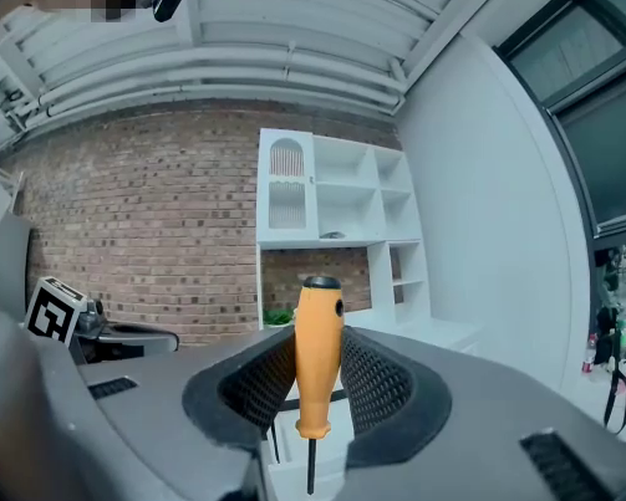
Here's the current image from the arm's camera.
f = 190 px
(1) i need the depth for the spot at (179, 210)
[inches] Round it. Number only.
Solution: 41
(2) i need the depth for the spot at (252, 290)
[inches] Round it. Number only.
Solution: 43
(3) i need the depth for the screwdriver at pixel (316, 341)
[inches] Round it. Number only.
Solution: 4
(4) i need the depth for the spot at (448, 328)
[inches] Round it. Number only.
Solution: 32
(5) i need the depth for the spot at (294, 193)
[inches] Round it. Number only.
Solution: 37
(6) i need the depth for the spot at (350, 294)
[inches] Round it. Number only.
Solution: 49
